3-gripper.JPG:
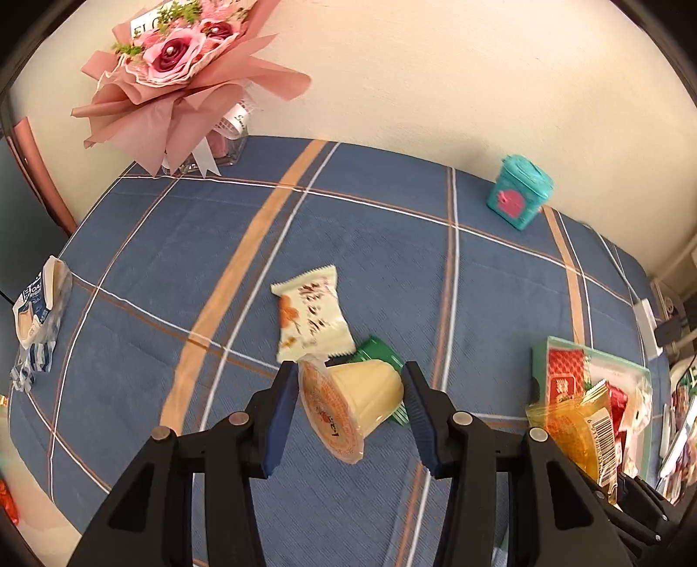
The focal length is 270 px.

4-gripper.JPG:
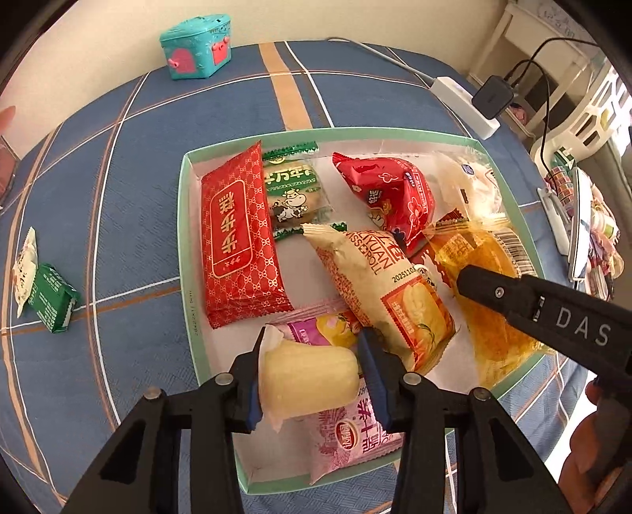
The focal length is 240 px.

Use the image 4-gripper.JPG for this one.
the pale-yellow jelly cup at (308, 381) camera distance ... 94mm
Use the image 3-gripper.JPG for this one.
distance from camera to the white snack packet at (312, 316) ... 232mm
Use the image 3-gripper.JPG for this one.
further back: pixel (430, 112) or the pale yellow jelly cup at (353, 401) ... Pixel (430, 112)
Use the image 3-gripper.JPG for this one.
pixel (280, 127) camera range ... 397mm
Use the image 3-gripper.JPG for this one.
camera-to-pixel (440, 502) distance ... 173mm
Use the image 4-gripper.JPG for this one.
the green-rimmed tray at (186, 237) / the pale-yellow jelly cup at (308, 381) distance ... 111mm
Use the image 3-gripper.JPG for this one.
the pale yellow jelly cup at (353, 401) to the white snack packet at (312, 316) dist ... 146mm
